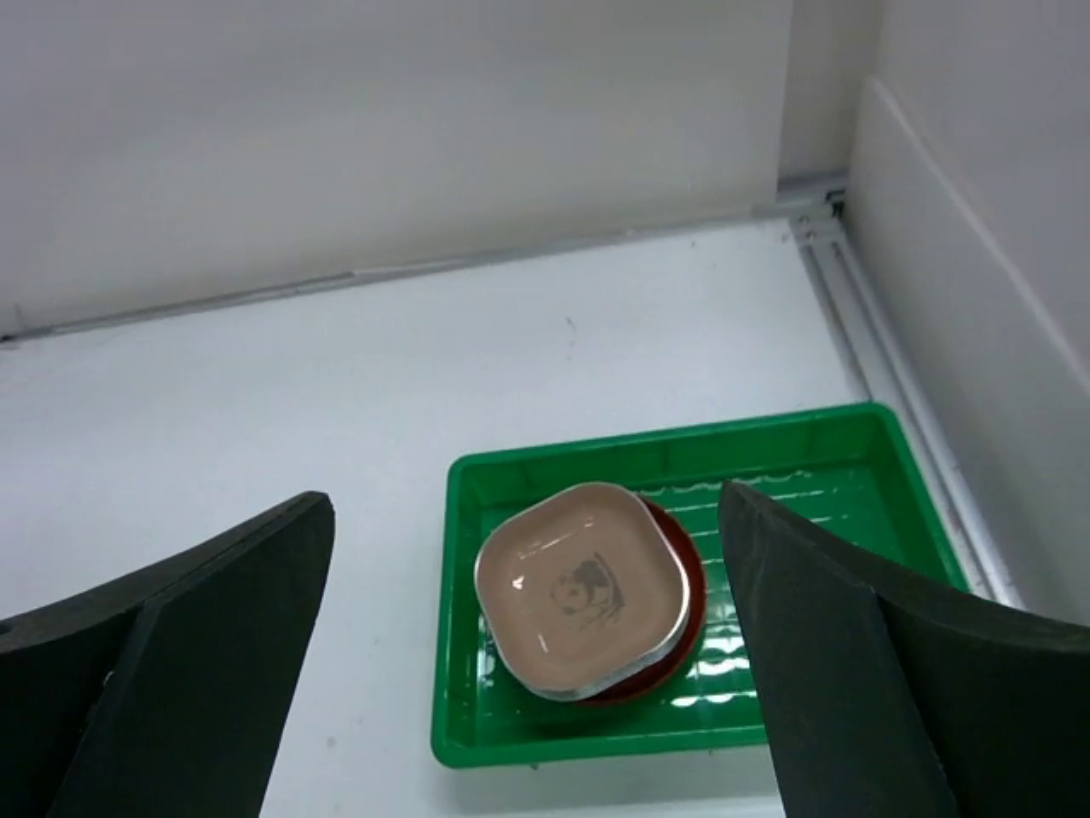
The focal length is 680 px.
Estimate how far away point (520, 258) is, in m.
0.82
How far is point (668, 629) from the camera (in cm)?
47.6
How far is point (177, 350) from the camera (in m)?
0.84
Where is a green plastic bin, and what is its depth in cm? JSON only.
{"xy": [838, 464], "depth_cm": 57.5}
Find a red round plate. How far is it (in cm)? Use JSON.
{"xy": [637, 685], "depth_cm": 47.4}
